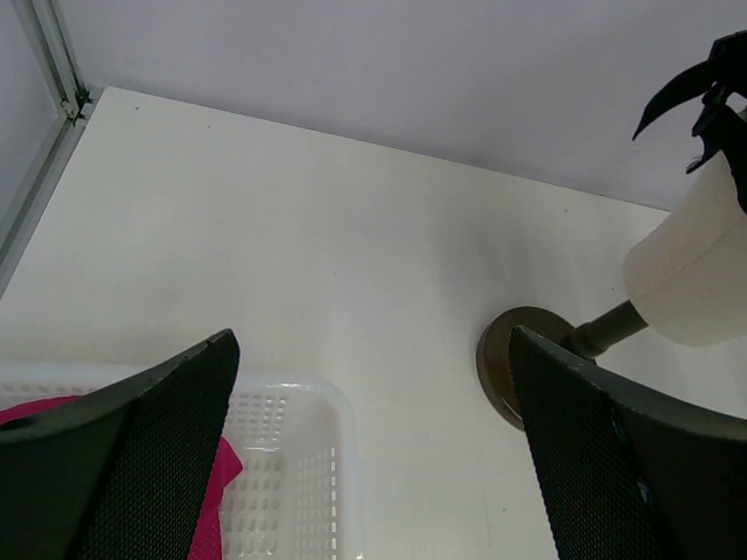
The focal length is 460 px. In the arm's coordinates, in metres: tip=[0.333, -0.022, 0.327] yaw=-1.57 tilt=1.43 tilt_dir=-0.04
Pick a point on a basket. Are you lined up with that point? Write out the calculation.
Basket: pixel (288, 508)
Going straight down, the gripper lands at: (287, 479)
Gap right in the picture ≈ 0.004 m
Gap up in the picture ≈ -0.024 m
Picture right, in the arm's axes = (cos(yaw), sin(yaw)) = (cos(-1.57), sin(-1.57)) = (0.001, -1.000)
Picture up, in the arm's axes = (-sin(yaw), cos(yaw)) = (1.000, 0.001)
Move = gap right · picture right + gap up · picture up = 0.004 · (0.001, -1.000) + (-0.024) · (1.000, 0.001) = (-0.024, -0.004) m
New position = tip + move = (0.333, -0.022) + (-0.024, -0.004) = (0.309, -0.026) m
Distance to move = √((-0.024)² + (-0.004)²) = 0.024 m
Lined up (within 0.02 m)? 0.024 ≥ 0.02, so no
